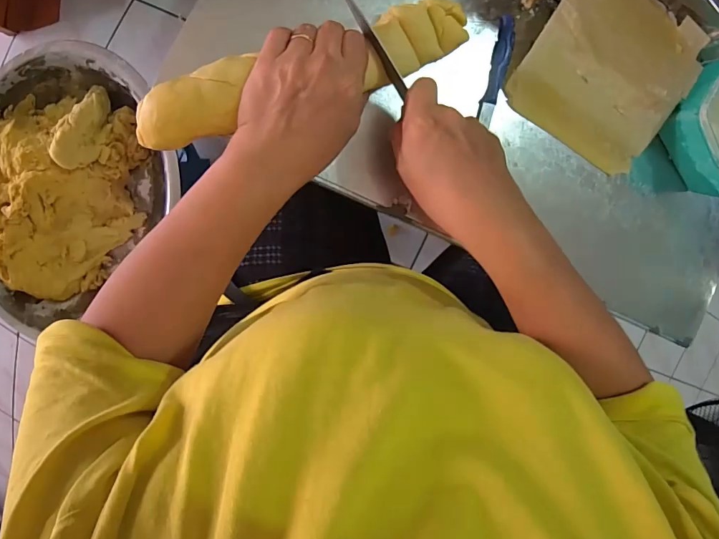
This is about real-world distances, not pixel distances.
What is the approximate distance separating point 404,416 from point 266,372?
0.064m

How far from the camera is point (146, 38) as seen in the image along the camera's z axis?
0.836 m

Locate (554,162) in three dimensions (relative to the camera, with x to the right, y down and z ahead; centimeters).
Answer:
(18.5, -10.1, 38.1)

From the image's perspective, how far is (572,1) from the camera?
0.293m

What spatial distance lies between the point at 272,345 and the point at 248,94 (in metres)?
0.168

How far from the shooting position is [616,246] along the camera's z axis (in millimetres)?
413

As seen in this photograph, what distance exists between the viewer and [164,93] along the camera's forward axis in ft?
0.897

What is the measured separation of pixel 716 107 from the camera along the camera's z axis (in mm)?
381

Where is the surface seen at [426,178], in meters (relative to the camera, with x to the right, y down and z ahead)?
(0.044, -0.059, 0.281)

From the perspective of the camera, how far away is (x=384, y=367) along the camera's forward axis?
0.669 ft

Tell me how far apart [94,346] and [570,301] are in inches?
12.24

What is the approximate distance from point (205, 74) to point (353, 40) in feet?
0.353

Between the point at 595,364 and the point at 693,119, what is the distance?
0.909ft

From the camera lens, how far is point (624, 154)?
38.0 centimetres

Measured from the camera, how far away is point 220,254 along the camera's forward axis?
280 mm

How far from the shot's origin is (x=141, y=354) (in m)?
0.255

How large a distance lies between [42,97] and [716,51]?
882mm

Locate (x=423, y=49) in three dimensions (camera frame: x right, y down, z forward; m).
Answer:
(0.047, -0.173, 0.313)
